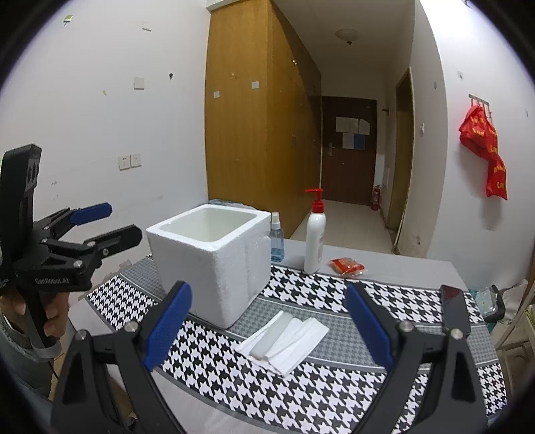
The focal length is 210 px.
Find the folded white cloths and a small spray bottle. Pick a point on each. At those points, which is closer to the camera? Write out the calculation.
Folded white cloths: pixel (284, 341), depth ≈ 28.8 cm
Small spray bottle: pixel (277, 239), depth ≈ 51.9 cm
Compare the depths: 28.8 < 51.9
Answer: folded white cloths
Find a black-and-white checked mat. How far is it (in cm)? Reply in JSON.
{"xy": [401, 300], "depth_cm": 35.7}
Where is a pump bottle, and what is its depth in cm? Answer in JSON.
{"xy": [315, 240], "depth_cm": 44.2}
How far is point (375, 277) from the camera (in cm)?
44.4
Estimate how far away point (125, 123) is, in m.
0.90
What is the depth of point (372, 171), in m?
3.37
